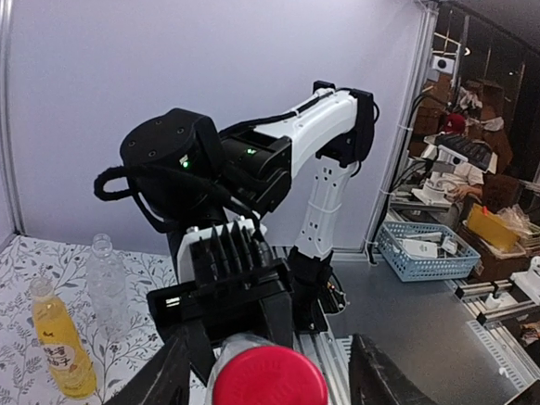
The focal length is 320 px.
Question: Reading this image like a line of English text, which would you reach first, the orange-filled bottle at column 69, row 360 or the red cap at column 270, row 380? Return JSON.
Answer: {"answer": "the orange-filled bottle"}

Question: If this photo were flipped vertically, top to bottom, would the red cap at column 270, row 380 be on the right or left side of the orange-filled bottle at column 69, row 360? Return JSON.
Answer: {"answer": "right"}

